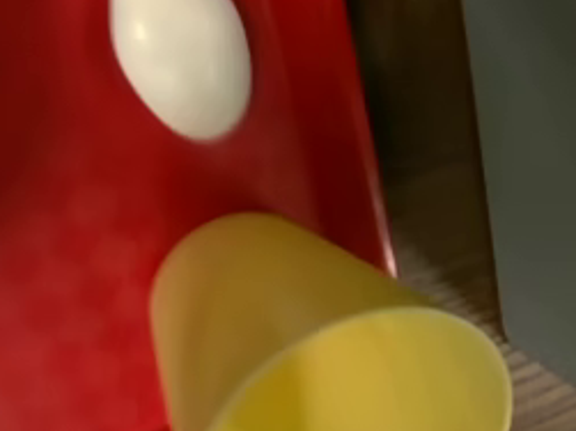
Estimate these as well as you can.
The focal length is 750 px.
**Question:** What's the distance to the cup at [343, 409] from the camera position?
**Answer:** ~20.0 centimeters

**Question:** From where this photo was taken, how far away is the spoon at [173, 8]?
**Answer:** ~18.9 centimeters

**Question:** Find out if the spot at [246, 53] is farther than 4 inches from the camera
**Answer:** Yes

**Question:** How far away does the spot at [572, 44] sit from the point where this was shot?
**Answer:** ~19.8 centimeters

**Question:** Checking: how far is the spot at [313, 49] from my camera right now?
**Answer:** ~20.7 centimeters

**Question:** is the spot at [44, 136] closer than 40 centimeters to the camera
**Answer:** Yes

